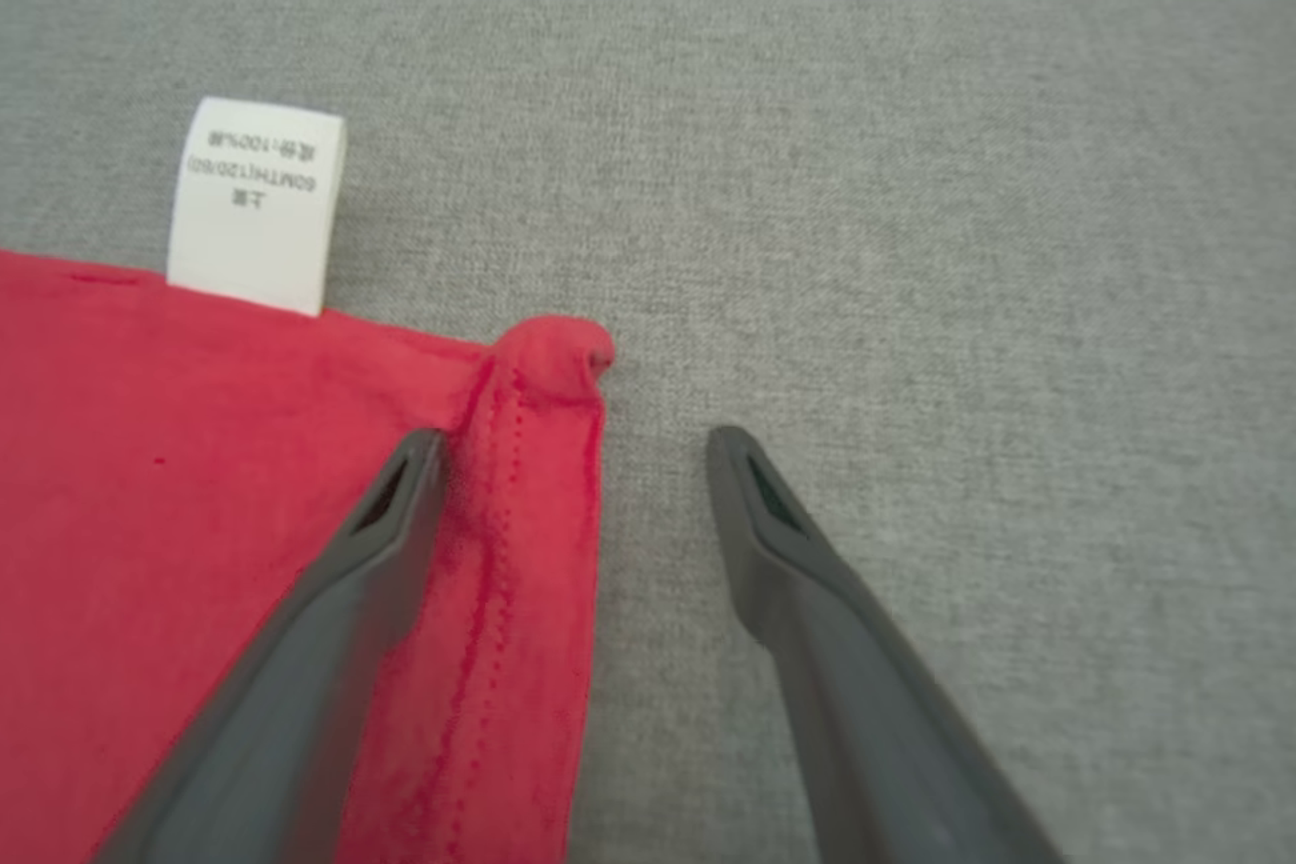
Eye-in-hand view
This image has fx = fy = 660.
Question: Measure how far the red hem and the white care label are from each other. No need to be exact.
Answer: ~0.06 m.

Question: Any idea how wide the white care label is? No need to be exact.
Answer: ~0.03 m.

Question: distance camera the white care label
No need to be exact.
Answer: ~0.11 m.

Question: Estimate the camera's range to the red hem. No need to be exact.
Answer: ~0.10 m.

